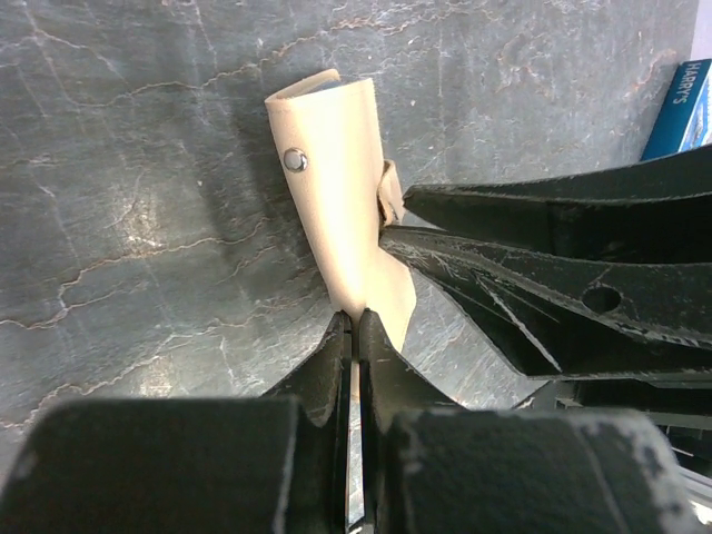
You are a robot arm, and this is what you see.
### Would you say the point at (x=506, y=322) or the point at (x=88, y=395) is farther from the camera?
the point at (x=506, y=322)

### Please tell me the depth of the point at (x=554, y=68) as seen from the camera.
313 mm

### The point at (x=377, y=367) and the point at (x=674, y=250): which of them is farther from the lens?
the point at (x=674, y=250)

